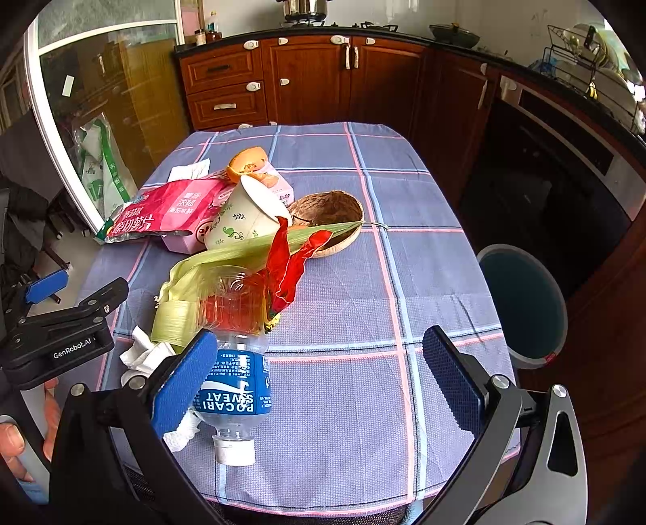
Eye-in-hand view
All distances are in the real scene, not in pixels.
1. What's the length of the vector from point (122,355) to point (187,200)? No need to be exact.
7 inches
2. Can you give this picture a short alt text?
A robot gripper in a kitchen reaches toward a table with a pile of empty packaging, a paper cup and a plastic bottle on it.
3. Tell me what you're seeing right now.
I see a kitchen table covered with a checked cloth and a heap of litter, including a plastic bottle, a corn husk, wrappers and a coconut shell, with wooden cabinets behind it and a bin to the right.
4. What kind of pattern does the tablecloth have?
It has a checked pattern of pink and light blue stripes crossing a bluish-purple background.
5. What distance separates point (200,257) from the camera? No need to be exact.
8 inches
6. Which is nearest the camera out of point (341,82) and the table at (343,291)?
the table at (343,291)
